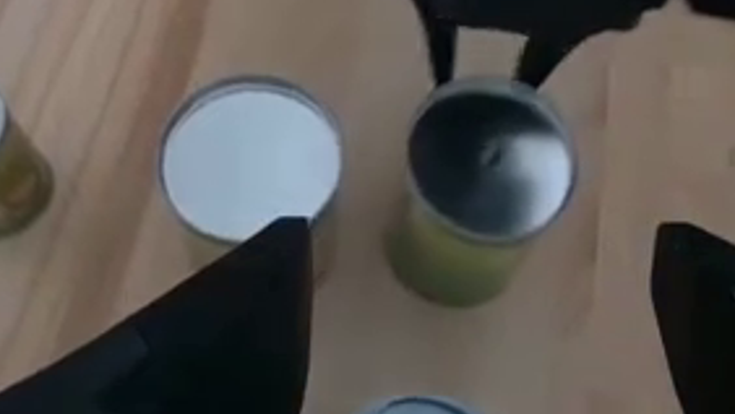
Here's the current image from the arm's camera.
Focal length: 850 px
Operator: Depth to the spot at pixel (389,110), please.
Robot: Approx. 59.5cm.
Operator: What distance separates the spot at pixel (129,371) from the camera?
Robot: Approx. 6.8cm.
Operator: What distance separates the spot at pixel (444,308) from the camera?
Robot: Approx. 54.7cm.
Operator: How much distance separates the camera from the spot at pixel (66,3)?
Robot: Approx. 61.2cm.
